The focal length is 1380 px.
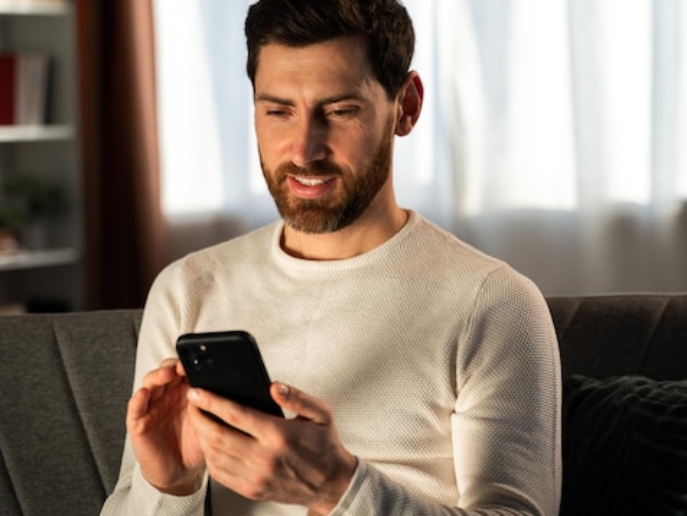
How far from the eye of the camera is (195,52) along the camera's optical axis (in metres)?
4.45

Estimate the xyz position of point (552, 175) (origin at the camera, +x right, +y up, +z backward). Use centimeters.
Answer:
(60, 24, -396)

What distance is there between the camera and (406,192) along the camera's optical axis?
4.16 meters

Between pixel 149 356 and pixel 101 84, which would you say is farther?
pixel 101 84

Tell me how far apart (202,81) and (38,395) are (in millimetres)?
2579

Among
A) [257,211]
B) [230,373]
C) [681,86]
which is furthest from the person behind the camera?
[257,211]

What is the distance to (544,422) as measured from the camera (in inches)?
62.3

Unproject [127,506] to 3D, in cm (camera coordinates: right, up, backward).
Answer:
(-26, -30, -168)

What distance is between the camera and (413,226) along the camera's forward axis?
5.83 feet

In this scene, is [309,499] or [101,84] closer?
[309,499]

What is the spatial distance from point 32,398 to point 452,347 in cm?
67

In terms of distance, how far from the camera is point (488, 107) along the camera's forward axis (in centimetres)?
401

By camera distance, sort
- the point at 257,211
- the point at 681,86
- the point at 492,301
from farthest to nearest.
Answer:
the point at 257,211 → the point at 681,86 → the point at 492,301

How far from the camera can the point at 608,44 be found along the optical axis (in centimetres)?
384

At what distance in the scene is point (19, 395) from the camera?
1.99 metres

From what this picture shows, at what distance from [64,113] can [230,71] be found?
0.61 metres

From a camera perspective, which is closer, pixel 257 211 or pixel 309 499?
pixel 309 499

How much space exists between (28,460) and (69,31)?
2766 millimetres

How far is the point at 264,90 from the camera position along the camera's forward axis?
1.72m

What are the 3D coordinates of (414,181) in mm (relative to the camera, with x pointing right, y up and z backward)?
(215, 231, -4151)

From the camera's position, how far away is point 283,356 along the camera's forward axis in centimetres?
171

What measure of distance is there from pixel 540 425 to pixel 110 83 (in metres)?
3.18

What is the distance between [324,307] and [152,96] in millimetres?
2834
